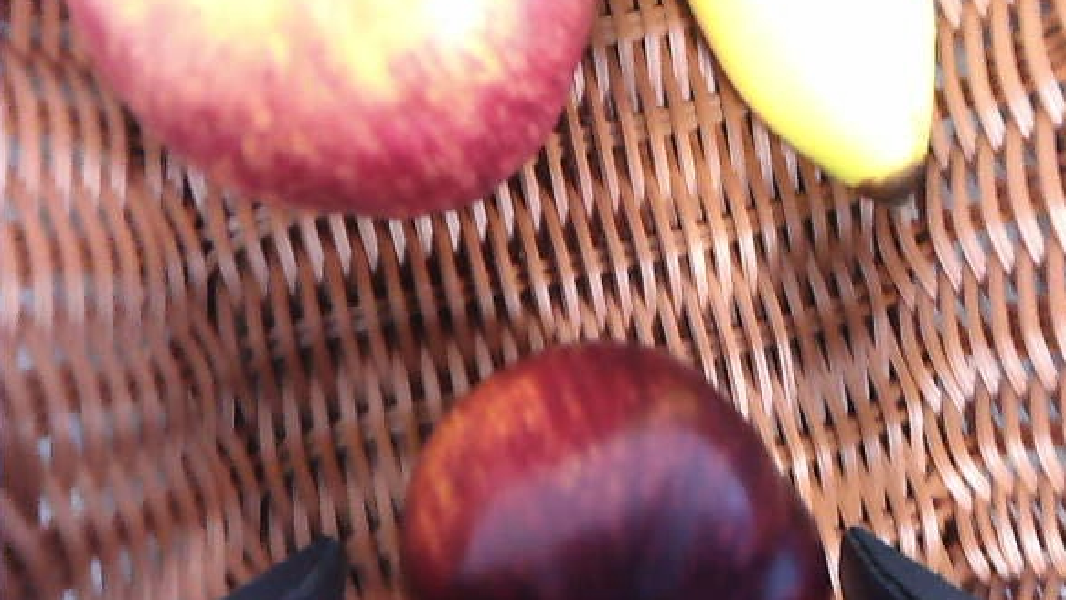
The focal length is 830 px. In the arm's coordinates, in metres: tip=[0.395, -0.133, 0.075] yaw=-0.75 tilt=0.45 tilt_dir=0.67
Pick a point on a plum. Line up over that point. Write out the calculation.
Plum: at (607, 555)
Where the gripper would land: (602, 555)
Offset right in the image: about -0.001 m
Offset up in the image: about 0.004 m
Image right, in the arm's axes = (cos(yaw), sin(yaw)) = (cos(-0.75), sin(-0.75)) = (0.732, -0.682)
Image up, in the arm's axes = (-sin(yaw), cos(yaw)) = (0.682, 0.732)
Move = offset right * image right + offset up * image up = -0.001 * (0.732, -0.682) + 0.004 * (0.682, 0.732) = (0.002, 0.004) m
Target = tip + move = (0.395, -0.133) + (0.002, 0.004) = (0.397, -0.129) m
Length of the move = sqrt(0.002^2 + 0.004^2) = 0.004 m
Lined up before the move (within 0.02 m)? 0.004 < 0.02, so yes
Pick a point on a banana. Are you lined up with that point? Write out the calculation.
Banana: at (801, 26)
Where the gripper would land: (602, 555)
Offset right in the image: about 0.032 m
Offset up in the image: about 0.080 m
Image right, in the arm's axes = (cos(yaw), sin(yaw)) = (cos(-0.75), sin(-0.75)) = (0.732, -0.682)
Image up, in the arm's axes = (-sin(yaw), cos(yaw)) = (0.682, 0.732)
Move = offset right * image right + offset up * image up = 0.032 * (0.732, -0.682) + 0.080 * (0.682, 0.732) = (0.078, 0.037) m
Target = tip + move = (0.395, -0.133) + (0.078, 0.037) = (0.473, -0.096) m
Length of the move = sqrt(0.078^2 + 0.037^2) = 0.086 m
Lined up (within 0.02 m)? 0.086 >= 0.02, so no
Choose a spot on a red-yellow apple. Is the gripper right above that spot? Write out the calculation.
Red-yellow apple: at (326, 44)
Where the gripper would land: (602, 555)
Offset right in the image: about -0.033 m
Offset up in the image: about 0.062 m
Image right, in the arm's axes = (cos(yaw), sin(yaw)) = (cos(-0.75), sin(-0.75)) = (0.732, -0.682)
Image up, in the arm's axes = (-sin(yaw), cos(yaw)) = (0.682, 0.732)
Move = offset right * image right + offset up * image up = -0.033 * (0.732, -0.682) + 0.062 * (0.682, 0.732) = (0.018, 0.068) m
Target = tip + move = (0.395, -0.133) + (0.018, 0.068) = (0.413, -0.065) m
Length of the move = sqrt(0.018^2 + 0.068^2) = 0.070 m
Lined up (within 0.02 m)? 0.070 >= 0.02, so no
